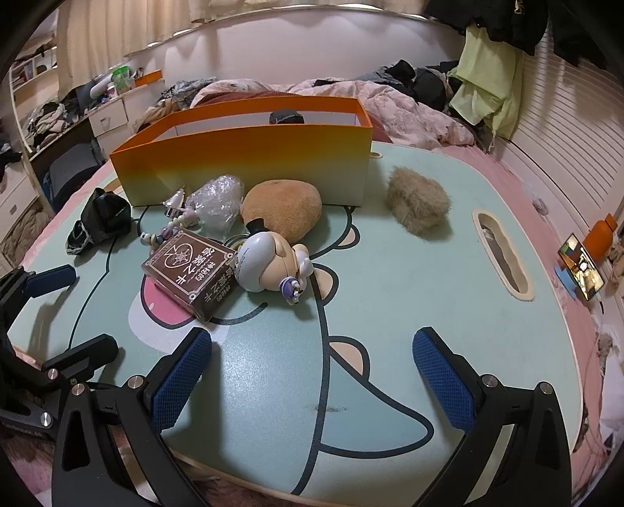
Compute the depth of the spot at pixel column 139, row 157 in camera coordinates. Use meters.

0.158 m

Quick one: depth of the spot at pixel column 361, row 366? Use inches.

4.3 in

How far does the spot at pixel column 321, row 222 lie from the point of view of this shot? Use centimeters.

17.6 cm

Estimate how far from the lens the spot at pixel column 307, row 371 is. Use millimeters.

108 mm

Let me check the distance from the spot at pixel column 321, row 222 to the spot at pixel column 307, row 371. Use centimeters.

10.7 cm

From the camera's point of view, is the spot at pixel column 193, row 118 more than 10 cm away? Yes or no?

yes

